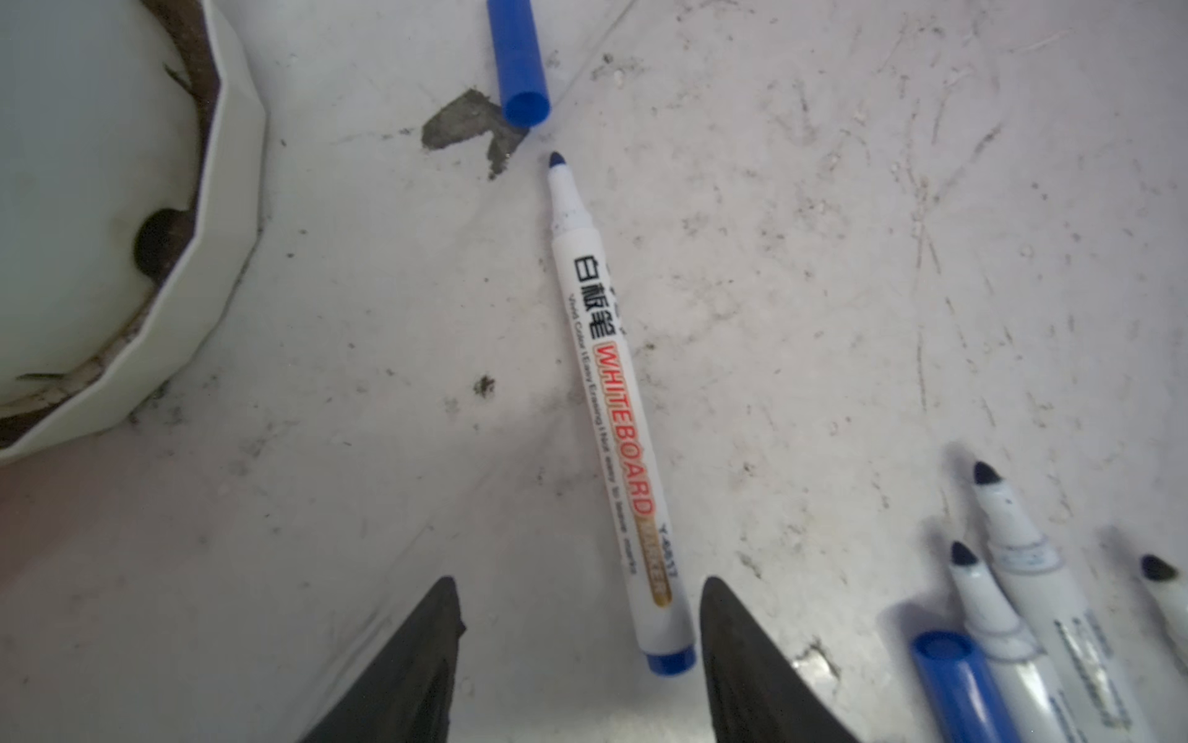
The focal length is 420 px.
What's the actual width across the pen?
~0.013 m
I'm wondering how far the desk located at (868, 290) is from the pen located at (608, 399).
~0.079 m
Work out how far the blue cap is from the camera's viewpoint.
~0.115 m
